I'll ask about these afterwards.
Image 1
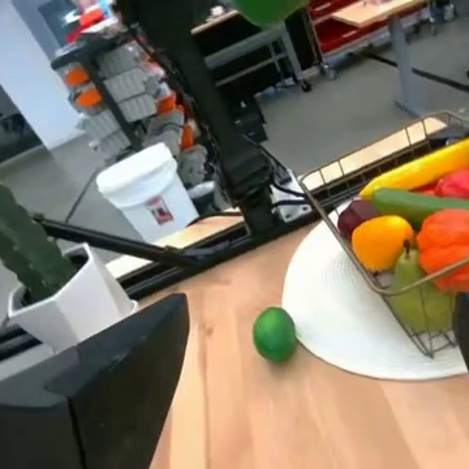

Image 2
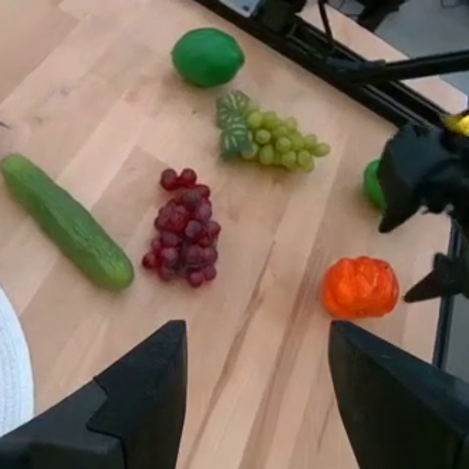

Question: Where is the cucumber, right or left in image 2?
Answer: left

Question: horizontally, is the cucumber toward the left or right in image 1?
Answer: right

